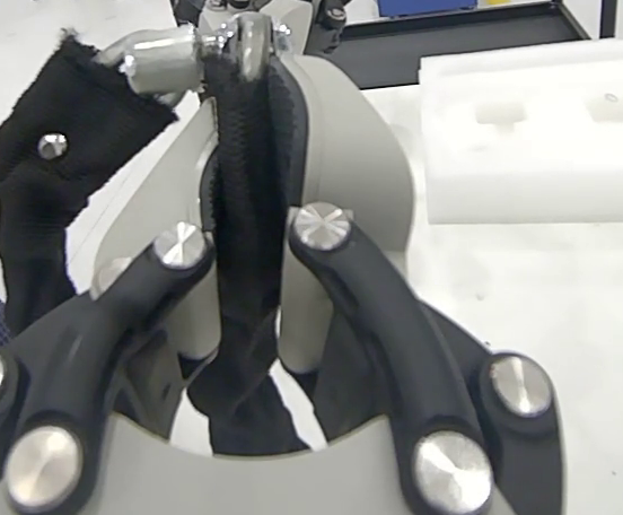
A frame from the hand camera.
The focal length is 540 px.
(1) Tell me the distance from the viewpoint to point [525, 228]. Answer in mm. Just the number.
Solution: 415
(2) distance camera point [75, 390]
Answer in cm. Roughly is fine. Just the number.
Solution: 7
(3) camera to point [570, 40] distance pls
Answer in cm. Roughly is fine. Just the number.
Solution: 99
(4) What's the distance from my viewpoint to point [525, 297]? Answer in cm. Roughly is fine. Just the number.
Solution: 37
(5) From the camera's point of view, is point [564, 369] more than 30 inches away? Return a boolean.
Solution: False
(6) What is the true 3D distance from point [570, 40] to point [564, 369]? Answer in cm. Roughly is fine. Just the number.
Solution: 87
